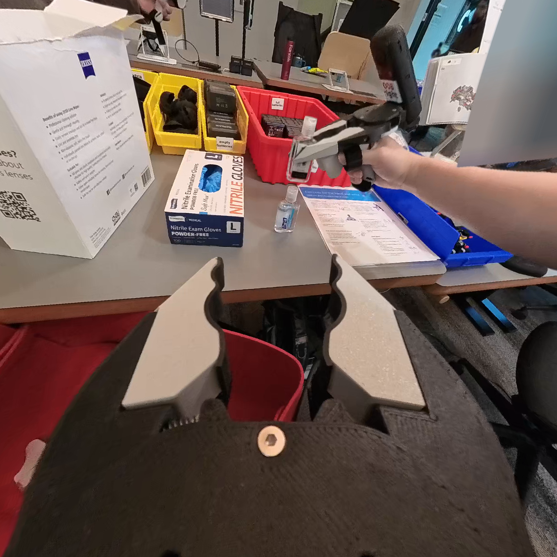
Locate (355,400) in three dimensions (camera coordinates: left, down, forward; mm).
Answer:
(-21, 34, 65)

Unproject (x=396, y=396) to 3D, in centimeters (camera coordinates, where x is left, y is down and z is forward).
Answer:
(-3.1, 3.1, 6.2)

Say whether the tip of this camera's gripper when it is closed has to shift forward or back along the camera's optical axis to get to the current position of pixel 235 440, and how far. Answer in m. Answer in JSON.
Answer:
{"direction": "back", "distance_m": 0.103}

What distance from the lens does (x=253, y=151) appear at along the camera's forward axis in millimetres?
599

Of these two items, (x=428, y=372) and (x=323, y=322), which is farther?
(x=323, y=322)

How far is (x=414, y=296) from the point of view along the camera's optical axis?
1.511 meters

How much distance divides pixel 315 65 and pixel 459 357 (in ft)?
9.835

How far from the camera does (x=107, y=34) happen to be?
29.4cm

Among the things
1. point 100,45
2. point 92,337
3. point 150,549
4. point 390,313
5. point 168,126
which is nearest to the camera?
point 150,549

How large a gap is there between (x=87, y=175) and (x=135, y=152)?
0.438ft

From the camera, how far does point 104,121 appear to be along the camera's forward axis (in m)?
0.308

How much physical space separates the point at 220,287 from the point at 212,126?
0.586 metres

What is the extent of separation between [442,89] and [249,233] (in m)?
0.944

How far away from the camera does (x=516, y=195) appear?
27.8cm

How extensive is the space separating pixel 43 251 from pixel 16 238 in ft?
0.096

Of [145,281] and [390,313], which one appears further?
[145,281]

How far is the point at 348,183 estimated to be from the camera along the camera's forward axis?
24.04 inches

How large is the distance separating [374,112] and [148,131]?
457 mm

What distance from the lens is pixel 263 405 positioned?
1.276 ft

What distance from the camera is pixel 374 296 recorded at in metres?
0.098

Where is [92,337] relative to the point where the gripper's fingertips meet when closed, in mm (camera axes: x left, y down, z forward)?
(348, 126, 286)

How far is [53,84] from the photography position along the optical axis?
22.9cm

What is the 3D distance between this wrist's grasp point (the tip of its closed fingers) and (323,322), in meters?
0.854

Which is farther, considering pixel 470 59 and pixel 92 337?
pixel 470 59

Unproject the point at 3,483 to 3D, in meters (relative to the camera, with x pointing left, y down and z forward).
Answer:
(0.432, 0.321, 0.367)

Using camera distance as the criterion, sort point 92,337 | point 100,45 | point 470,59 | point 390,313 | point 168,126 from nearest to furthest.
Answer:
point 390,313
point 100,45
point 92,337
point 168,126
point 470,59

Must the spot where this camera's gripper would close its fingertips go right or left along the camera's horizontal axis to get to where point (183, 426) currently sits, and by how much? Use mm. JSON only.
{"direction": "left", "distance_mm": 21}
